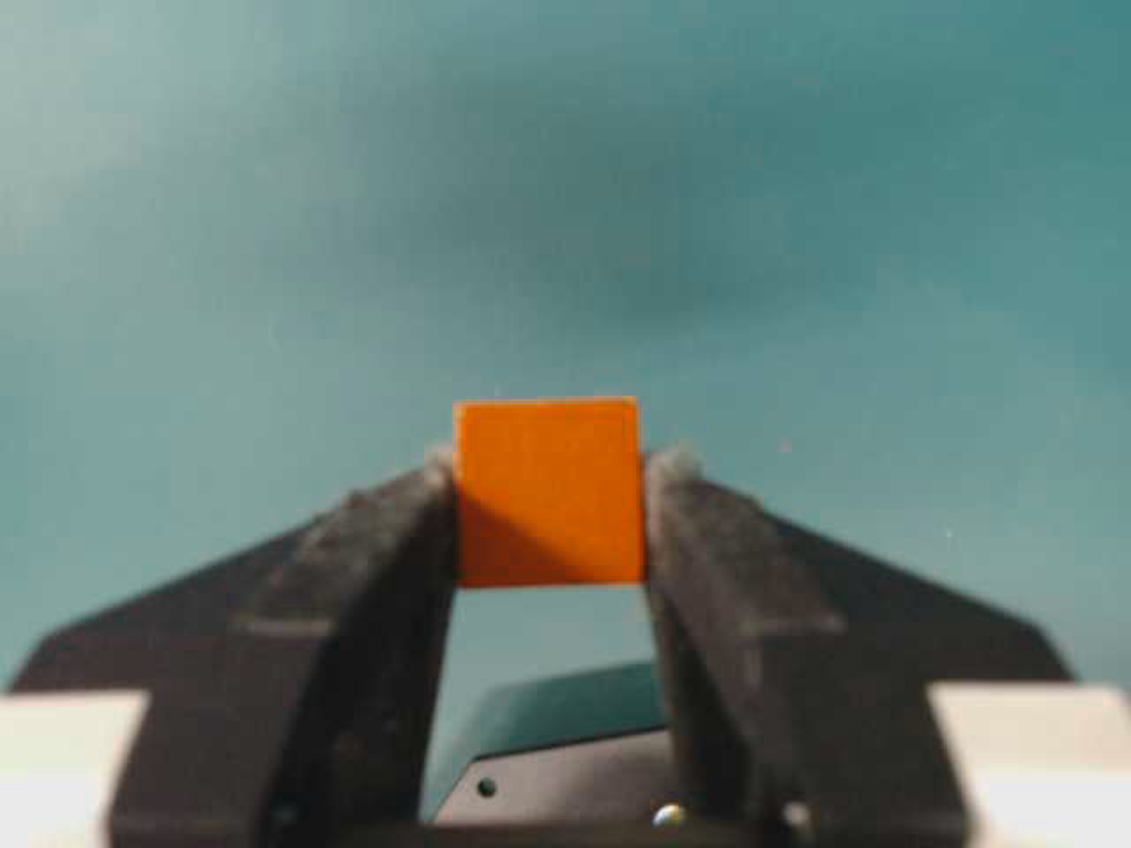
Question: Would you mind estimating how wide the block is? No need to be exact.
Answer: 2 cm

Question: From where this photo was taken, how far away is the block?
[1] 3 cm
[2] 30 cm
[3] 15 cm
[4] 7 cm
Answer: [3] 15 cm

